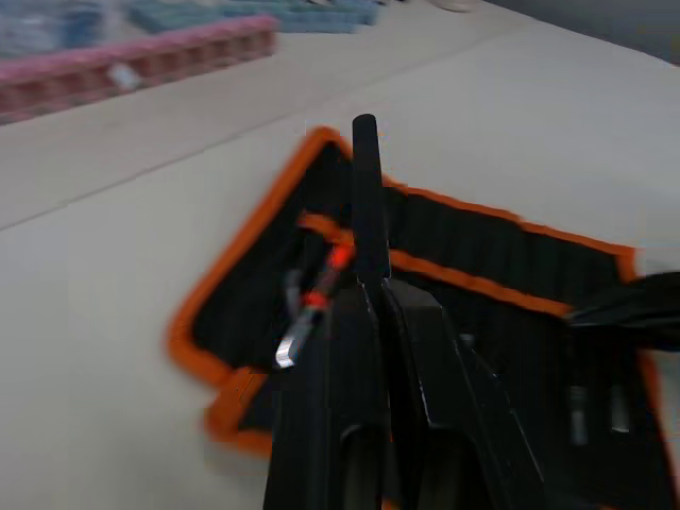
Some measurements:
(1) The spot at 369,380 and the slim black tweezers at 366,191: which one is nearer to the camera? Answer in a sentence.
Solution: The spot at 369,380 sits closer.
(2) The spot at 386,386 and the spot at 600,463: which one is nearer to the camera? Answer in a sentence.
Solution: The spot at 386,386 sits closer.
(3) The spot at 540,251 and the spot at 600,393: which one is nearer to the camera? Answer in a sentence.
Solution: The spot at 600,393 sits closer.
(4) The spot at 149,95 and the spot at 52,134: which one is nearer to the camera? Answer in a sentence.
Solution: The spot at 52,134 sits closer.
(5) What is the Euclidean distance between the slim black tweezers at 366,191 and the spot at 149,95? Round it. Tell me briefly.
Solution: About 25 cm apart.
